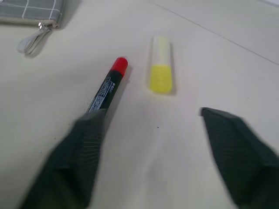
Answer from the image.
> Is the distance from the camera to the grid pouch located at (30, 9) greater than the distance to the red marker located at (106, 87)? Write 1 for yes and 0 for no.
1
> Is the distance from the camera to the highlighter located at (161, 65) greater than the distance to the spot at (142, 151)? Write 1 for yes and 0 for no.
1
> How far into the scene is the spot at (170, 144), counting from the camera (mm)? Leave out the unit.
168
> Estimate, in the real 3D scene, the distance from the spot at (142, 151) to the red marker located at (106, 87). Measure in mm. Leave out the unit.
77
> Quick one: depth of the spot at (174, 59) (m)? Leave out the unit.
0.250
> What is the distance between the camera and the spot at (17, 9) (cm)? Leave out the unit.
25.4
